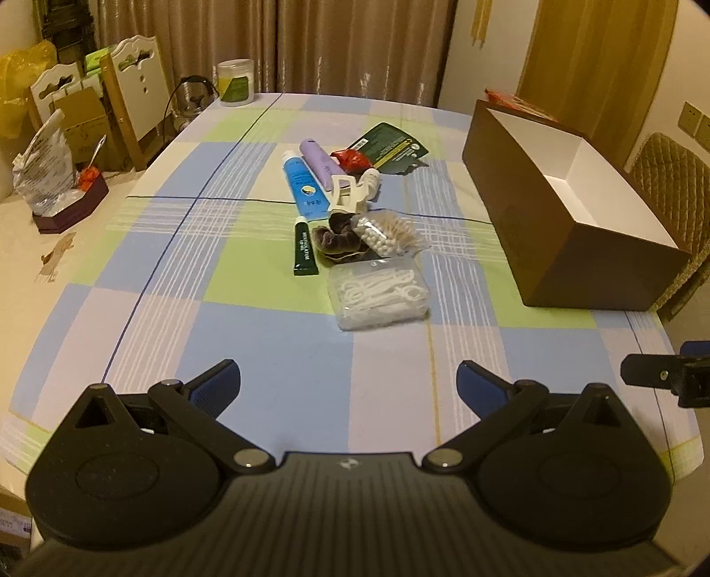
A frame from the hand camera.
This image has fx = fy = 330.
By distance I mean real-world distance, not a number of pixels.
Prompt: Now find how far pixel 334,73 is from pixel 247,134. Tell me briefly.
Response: Looks like 1.19 m.

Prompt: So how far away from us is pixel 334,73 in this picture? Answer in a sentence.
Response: It's 1.44 m away.

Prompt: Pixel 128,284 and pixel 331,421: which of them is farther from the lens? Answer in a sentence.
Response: Pixel 128,284 is deeper.

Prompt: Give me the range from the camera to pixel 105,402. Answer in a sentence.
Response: It's about 0.07 m away.

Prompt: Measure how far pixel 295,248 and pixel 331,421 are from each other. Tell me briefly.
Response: Just about 0.19 m.

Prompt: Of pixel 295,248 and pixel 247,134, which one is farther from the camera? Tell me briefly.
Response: Pixel 247,134.

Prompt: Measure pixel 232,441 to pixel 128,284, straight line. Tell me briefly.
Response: About 0.33 m.

